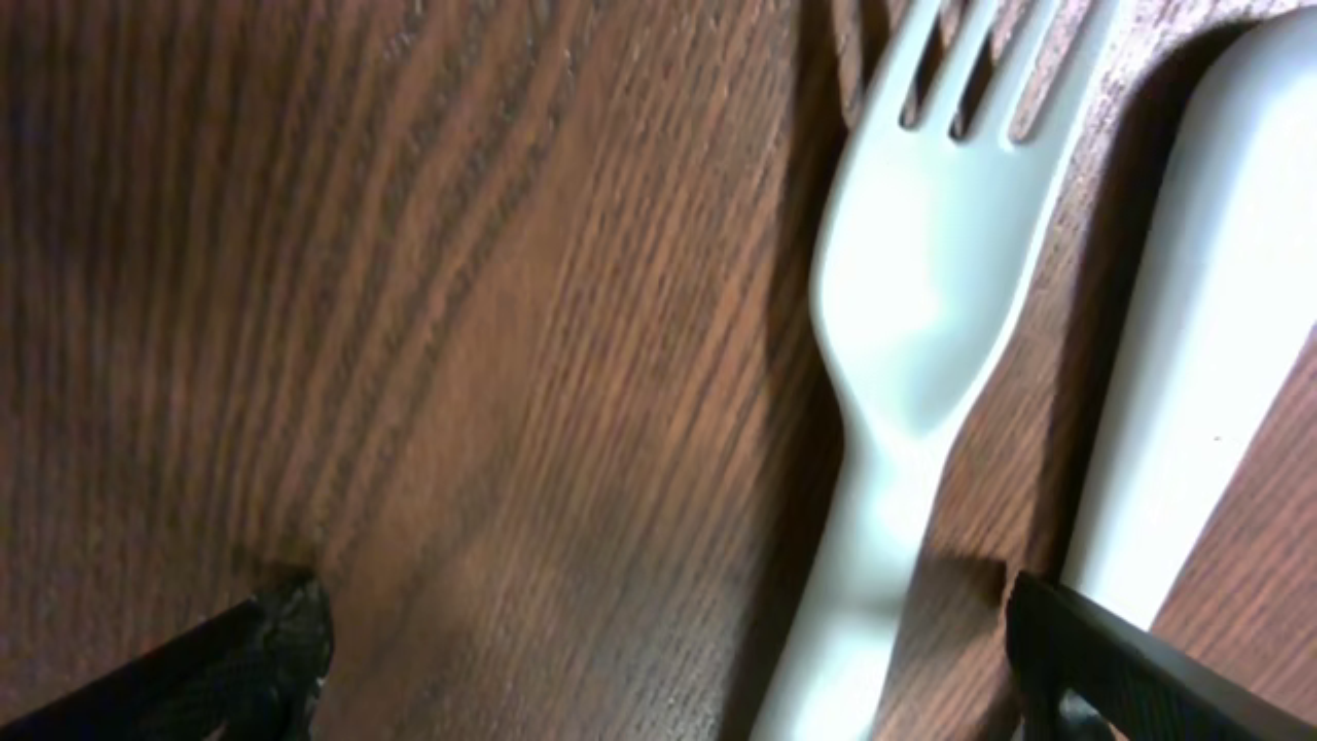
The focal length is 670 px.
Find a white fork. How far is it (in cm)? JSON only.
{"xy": [939, 206], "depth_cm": 7.3}
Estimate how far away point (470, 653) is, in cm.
10.1
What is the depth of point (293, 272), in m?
0.079
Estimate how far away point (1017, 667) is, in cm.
9.2
